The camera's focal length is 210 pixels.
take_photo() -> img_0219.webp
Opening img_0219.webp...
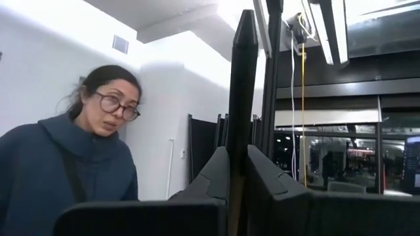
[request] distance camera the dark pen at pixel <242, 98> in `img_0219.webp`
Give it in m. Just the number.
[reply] 0.08
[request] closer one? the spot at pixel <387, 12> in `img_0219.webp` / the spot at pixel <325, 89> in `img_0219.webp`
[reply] spot at pixel <387, 12> in `img_0219.webp`
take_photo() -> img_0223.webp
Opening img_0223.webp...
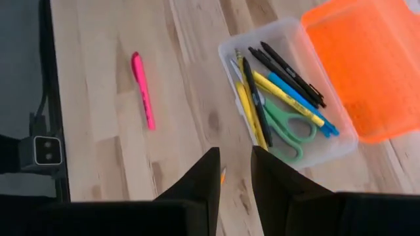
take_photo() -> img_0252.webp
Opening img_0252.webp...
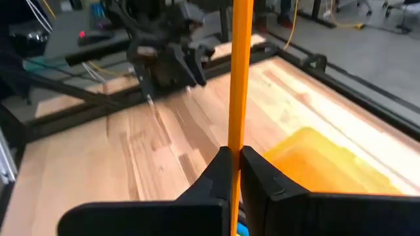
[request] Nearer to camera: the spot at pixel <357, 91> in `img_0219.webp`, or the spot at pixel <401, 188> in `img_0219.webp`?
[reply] spot at pixel <401, 188> in `img_0219.webp`
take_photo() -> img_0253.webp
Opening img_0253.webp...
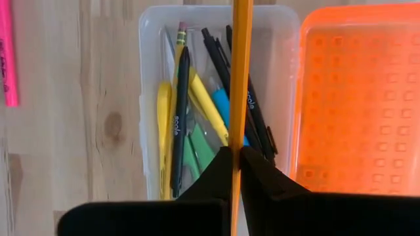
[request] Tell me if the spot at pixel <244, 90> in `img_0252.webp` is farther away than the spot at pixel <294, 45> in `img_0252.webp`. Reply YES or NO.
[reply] NO.
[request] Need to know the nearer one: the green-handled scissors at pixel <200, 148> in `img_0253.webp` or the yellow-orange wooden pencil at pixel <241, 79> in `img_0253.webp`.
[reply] yellow-orange wooden pencil
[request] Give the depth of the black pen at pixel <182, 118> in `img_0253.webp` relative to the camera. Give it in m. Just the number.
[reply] 0.20
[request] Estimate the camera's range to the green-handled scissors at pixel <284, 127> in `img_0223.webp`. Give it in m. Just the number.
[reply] 0.31
